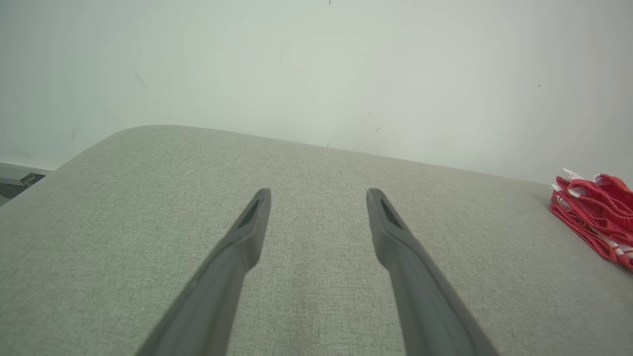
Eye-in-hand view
Distance from the surface at x=363, y=86 to the surface at x=313, y=103? Measure in inches. Round it.

Around 5 inches.

The surface at x=147, y=260 and the surface at x=53, y=55: which one is nearer to the camera?

The surface at x=147, y=260.

Tell me by how much the surface at x=363, y=86 is farther from the camera than the surface at x=51, y=230. Measure in inches. Round it.

Around 14 inches.

Depth of the surface at x=313, y=103 from the viewer? Measure in inches. Round it.

Around 22 inches.

